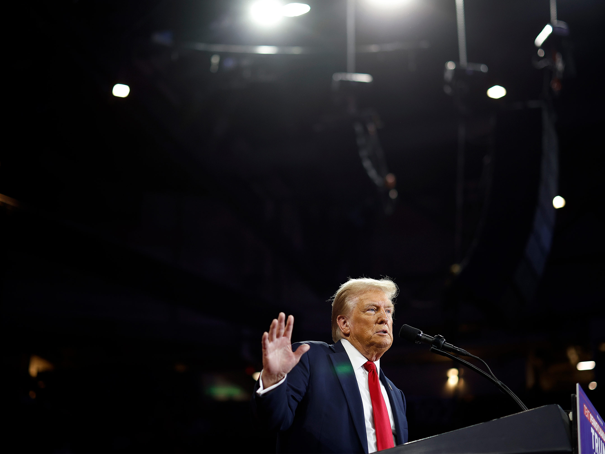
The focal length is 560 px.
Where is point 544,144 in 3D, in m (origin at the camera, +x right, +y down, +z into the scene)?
(1.91, -0.65, 4.40)

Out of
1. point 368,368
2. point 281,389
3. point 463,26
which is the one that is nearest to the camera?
point 281,389

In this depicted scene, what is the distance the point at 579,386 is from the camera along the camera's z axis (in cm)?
122

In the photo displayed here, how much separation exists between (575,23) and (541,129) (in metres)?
1.54

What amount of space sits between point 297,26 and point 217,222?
15.2 feet

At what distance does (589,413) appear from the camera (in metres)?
1.27

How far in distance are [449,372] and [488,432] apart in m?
8.28

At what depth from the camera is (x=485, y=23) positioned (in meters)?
4.68

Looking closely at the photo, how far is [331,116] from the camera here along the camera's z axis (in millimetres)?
5209

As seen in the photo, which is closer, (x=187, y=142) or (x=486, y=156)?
(x=187, y=142)

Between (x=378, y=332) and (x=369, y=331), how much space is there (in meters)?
0.03

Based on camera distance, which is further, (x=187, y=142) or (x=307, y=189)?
(x=307, y=189)

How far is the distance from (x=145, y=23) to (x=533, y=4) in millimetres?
2993

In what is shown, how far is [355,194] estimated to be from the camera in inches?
277

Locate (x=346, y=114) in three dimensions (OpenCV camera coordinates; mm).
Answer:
(394, -1007, 5028)

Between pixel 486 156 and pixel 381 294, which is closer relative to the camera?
pixel 381 294

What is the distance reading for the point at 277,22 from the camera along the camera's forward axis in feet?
14.9

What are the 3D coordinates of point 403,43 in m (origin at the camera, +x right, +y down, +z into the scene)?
(0.98, -1.78, 5.43)

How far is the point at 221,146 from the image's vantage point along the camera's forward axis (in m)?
6.41

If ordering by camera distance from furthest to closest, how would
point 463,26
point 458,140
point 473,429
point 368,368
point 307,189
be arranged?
1. point 307,189
2. point 458,140
3. point 463,26
4. point 368,368
5. point 473,429

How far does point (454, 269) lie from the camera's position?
233 inches

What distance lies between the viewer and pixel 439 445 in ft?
4.02

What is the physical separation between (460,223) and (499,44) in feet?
13.4
